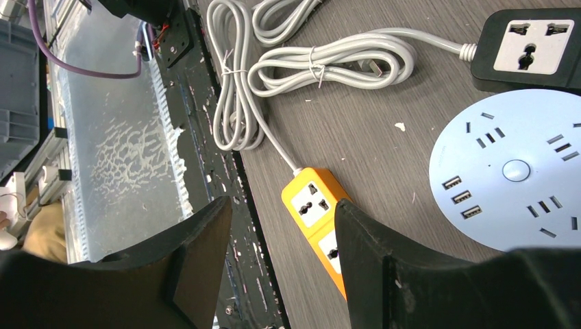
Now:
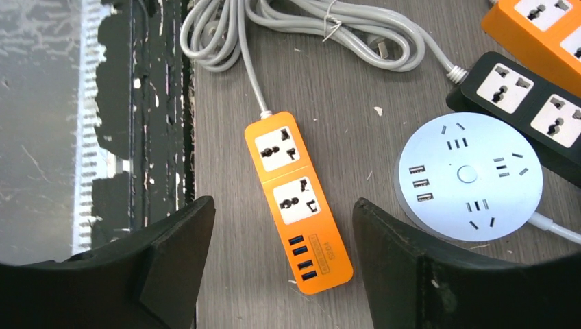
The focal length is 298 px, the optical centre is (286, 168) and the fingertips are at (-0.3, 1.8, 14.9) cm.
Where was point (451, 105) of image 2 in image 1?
[480, 88]
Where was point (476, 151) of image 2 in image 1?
[518, 138]
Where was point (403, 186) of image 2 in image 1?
[441, 205]
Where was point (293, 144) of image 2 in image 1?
[322, 196]
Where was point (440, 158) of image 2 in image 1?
[474, 162]
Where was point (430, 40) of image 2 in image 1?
[419, 35]
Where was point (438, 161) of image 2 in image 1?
[473, 166]
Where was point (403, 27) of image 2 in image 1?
[375, 44]
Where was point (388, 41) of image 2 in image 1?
[374, 60]
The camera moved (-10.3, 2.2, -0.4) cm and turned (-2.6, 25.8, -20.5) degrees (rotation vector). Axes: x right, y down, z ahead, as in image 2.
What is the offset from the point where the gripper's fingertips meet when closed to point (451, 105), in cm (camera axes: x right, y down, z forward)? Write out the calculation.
Same point in image 1: (480, 88)
Lens distortion: small
Corrected for the turn = (480, 88) rotated by (2.6, -25.8, 20.5) degrees = (341, 128)
Shift in x = 341 - 451 = -110 px
Pixels from centre = 341 - 286 = 55 px
Depth = (focal length × move right - pixels from centre × move ahead) / shift = (298 × (-10.3) - 55 × (-0.4)) / (-110) = (-3069.4 - (-22)) / (-110) = -3047.4 / (-110) = 27.7 cm
Right of the camera ≈ 15.5 cm
Down from the camera ≈ -5.9 cm
Offset = (right, down, depth) - fingertips = (15.5, -5.9, 27.7) - (-0.3, 1.8, 14.9) = (15.8, -7.7, 12.8) cm
Is that point where the fingertips would close? no
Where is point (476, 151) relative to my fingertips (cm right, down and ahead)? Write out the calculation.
Same point in image 1: (518, 138)
Lens distortion: small
Corrected for the turn = (518, 138) rotated by (2.6, -25.8, 20.5) degrees = (351, 178)
Shift in x = 351 - 476 = -125 px
Pixels from centre = 351 - 286 = 65 px
Depth = (focal length × move right - pixels from centre × move ahead) / shift = (298 × (-10.3) - 65 × (-0.4)) / (-125) = (-3069.4 - (-26)) / (-125) = -3043.4 / (-125) = 24.3 cm
Right of the camera ≈ 15.7 cm
Down from the camera ≈ -1.4 cm
Offset = (right, down, depth) - fingertips = (15.7, -1.4, 24.3) - (-0.3, 1.8, 14.9) = (16.0, -3.2, 9.4) cm
Is that point where the fingertips would close? no
